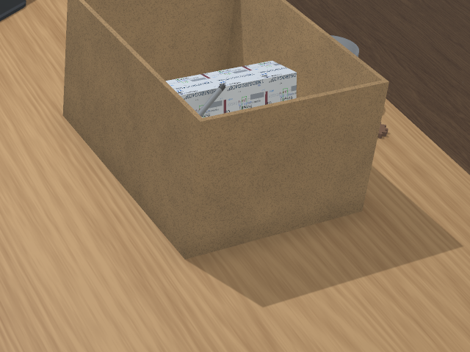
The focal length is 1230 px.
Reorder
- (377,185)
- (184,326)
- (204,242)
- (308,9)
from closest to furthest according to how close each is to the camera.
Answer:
(184,326) < (204,242) < (377,185) < (308,9)

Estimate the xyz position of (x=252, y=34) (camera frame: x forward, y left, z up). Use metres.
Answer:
(1.959, -0.028, 0.226)

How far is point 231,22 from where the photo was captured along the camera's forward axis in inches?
78.98

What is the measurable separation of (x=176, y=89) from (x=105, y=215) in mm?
204

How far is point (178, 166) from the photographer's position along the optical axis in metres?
1.621

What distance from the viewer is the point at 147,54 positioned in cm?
195.1

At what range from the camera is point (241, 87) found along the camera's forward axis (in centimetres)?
173.4

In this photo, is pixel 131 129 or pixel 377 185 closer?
pixel 131 129

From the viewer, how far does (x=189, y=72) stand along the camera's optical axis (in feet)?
6.614

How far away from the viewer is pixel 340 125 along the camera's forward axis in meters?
1.683

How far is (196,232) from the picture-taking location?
1.647 m

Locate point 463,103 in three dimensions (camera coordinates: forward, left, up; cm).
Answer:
(397.0, -74.1, 23.7)

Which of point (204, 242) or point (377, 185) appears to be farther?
point (377, 185)

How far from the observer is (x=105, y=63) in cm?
175.6

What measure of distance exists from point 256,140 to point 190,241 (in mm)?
166

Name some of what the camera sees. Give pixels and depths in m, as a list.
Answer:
- pen (211, 100): 1.695 m

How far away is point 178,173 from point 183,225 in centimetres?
7.3

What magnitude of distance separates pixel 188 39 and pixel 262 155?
16.14 inches
